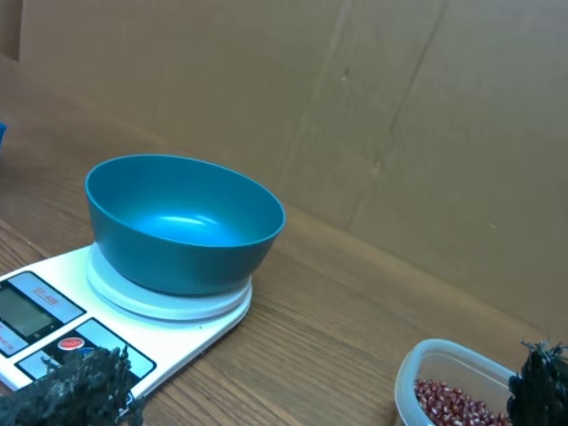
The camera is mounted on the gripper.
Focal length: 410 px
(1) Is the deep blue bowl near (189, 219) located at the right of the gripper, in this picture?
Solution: No
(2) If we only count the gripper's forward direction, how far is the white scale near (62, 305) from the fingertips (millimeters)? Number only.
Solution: 174
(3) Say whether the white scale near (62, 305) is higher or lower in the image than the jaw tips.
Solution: Higher
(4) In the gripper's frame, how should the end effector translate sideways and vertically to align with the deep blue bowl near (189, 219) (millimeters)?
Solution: left 145, down 101
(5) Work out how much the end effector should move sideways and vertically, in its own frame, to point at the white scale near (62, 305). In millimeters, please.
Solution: left 199, down 110
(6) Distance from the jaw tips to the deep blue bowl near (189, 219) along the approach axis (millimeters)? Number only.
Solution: 312
